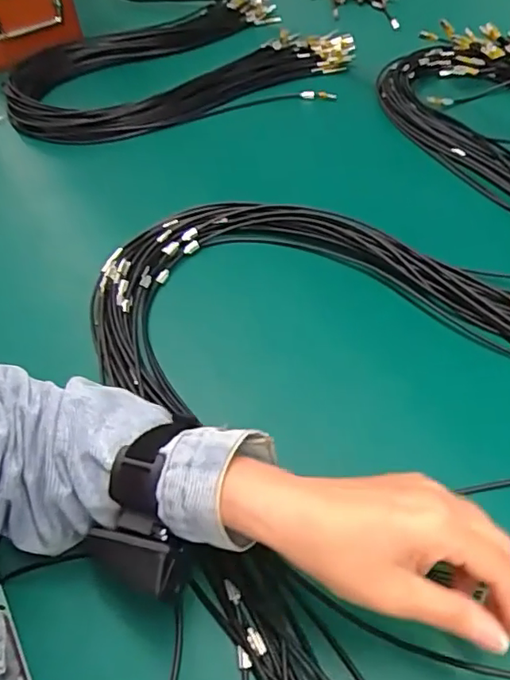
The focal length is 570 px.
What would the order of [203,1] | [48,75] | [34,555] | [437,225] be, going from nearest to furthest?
[34,555] < [437,225] < [48,75] < [203,1]

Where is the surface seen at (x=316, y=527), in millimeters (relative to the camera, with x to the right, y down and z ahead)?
(31, 93, 285)

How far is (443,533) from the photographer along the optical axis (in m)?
0.270

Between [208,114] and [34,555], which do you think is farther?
[208,114]

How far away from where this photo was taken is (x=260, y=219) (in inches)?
23.56

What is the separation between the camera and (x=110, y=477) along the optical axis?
348 mm

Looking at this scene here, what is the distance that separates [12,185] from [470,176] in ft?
2.049

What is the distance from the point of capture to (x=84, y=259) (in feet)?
2.791

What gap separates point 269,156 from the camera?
2.656 feet

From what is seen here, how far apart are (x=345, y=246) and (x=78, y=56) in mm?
591

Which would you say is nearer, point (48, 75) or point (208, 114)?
point (208, 114)

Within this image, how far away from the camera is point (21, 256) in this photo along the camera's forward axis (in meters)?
0.862

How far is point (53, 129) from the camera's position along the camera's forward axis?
76.8 centimetres

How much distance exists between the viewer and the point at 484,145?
0.661 m

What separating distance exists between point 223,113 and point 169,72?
5.79 inches

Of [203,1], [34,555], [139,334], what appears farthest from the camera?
[203,1]

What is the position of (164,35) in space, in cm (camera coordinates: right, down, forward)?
(-15.1, -51.0, 94.3)

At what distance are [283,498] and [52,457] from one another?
0.150m

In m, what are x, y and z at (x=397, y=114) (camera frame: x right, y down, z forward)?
(0.186, -0.294, 0.738)

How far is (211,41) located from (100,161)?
0.312 meters

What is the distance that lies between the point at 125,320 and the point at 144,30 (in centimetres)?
65.8

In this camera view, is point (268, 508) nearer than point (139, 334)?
Yes

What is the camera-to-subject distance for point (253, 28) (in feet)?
3.091
